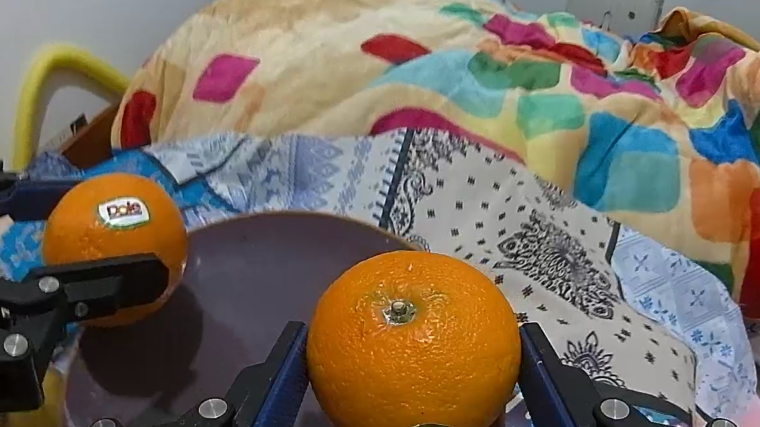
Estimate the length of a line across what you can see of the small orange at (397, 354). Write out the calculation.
Physical size: about 5.6 cm
Edge pixels: (306, 354), (520, 354)
Size in pixels = 520 - 306 = 214 px
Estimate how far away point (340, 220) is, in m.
0.208
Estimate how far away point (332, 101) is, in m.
0.421
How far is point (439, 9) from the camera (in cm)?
64.9
